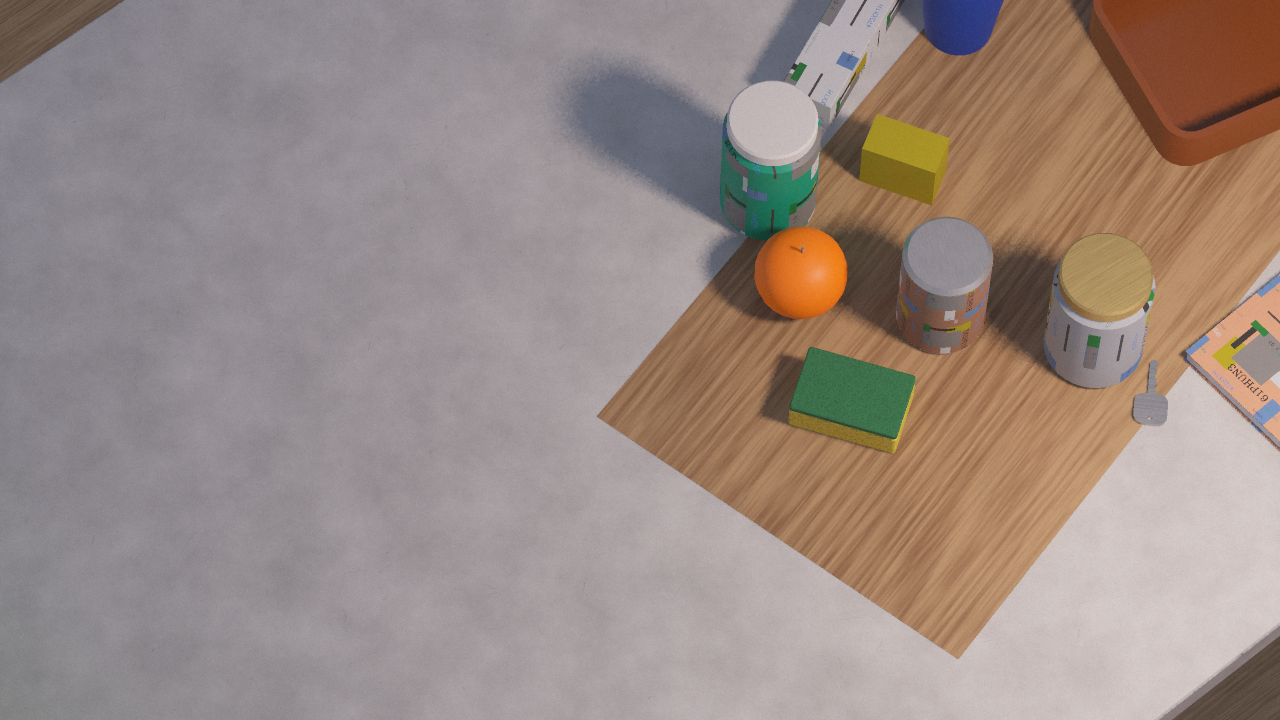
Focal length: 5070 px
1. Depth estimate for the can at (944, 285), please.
13 feet.
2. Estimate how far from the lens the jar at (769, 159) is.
14 feet.
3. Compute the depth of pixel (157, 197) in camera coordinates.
14 feet.
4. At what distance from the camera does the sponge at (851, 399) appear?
14 feet.
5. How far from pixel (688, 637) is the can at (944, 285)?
1 foot.
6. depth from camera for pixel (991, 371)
14 feet.
